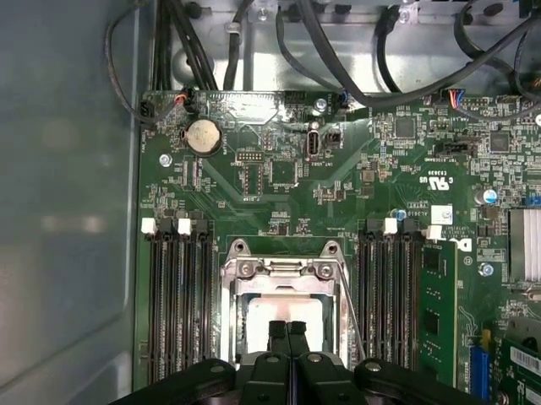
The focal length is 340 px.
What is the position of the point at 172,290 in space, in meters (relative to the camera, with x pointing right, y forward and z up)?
(-0.058, 0.200, -0.050)

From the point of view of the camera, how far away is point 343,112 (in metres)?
0.205

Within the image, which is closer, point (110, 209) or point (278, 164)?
point (110, 209)

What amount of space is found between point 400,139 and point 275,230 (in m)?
0.094

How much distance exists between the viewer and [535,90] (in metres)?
0.200

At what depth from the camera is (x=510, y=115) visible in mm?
203

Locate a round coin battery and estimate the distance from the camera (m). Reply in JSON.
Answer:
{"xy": [204, 136], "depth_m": 0.200}

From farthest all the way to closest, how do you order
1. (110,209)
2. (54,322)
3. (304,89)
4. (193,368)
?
(304,89), (110,209), (54,322), (193,368)

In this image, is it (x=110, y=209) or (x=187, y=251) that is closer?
(x=110, y=209)

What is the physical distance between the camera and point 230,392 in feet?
0.337

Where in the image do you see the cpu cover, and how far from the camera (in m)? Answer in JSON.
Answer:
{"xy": [238, 316], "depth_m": 0.197}

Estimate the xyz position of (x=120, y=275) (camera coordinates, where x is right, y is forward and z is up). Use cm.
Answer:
(-8.4, 18.9, -3.9)

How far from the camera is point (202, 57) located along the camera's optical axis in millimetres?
217

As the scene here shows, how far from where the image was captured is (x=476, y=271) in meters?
0.200

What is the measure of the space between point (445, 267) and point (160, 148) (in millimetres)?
175

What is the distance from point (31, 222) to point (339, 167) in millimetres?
156

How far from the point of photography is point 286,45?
0.221m

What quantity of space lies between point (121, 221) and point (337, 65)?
0.468 ft

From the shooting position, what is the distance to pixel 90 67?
0.507ft
